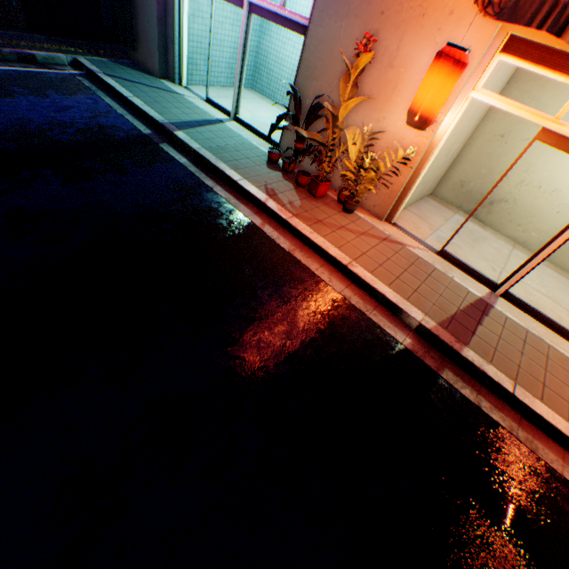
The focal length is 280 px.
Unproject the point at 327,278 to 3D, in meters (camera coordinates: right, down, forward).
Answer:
(0.69, -0.09, 4.57)

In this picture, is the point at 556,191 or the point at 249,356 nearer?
the point at 249,356

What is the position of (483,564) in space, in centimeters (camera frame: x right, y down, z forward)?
(174, 246, 249)

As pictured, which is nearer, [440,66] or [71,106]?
[440,66]

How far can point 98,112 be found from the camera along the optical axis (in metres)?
6.48

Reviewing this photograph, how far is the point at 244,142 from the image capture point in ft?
22.9

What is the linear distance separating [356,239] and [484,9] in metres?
3.20

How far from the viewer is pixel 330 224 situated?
5367 millimetres

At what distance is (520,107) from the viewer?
161 inches

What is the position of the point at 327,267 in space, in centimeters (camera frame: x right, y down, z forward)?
(72, -29, 477)

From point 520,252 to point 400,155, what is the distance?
168 inches

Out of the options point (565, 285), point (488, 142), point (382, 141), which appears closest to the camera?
point (382, 141)

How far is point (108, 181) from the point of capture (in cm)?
482

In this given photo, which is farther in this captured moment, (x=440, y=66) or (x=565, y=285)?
(x=565, y=285)

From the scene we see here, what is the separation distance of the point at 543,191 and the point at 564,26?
4.58 meters

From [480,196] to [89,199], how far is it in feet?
28.0

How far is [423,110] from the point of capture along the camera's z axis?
406 cm

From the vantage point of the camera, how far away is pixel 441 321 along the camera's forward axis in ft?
14.0

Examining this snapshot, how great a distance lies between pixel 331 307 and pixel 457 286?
2559 millimetres

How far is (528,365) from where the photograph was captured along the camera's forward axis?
4.11 meters

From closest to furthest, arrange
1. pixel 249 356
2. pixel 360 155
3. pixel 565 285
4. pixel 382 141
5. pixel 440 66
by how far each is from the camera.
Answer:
pixel 249 356 → pixel 440 66 → pixel 382 141 → pixel 360 155 → pixel 565 285

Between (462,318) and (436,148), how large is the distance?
9.66 feet

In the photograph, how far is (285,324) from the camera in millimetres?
3740
